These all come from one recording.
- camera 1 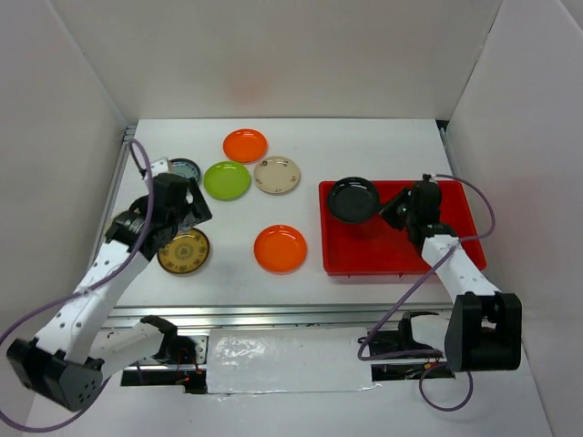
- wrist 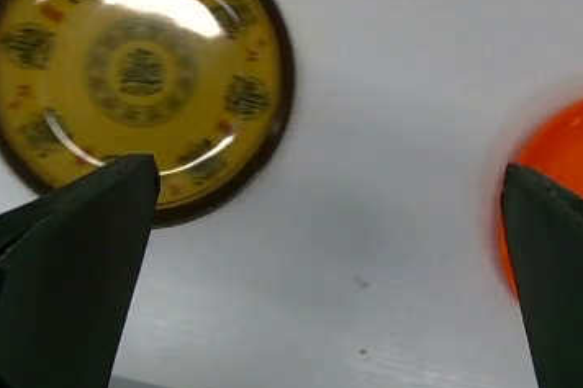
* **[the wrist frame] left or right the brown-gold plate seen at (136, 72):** Left.
